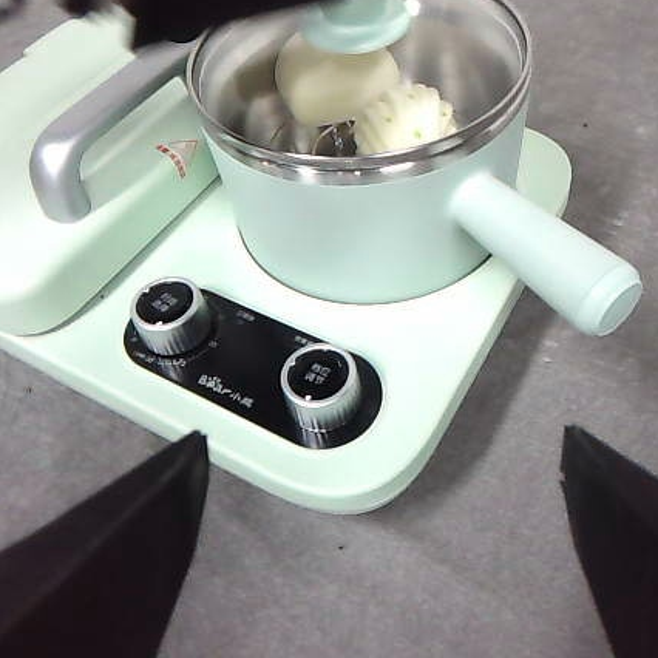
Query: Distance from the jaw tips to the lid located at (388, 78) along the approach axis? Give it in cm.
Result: ~28.0 cm.
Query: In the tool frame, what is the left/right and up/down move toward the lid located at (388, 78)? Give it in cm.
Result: Right by 0.3 cm, up by 4.1 cm.
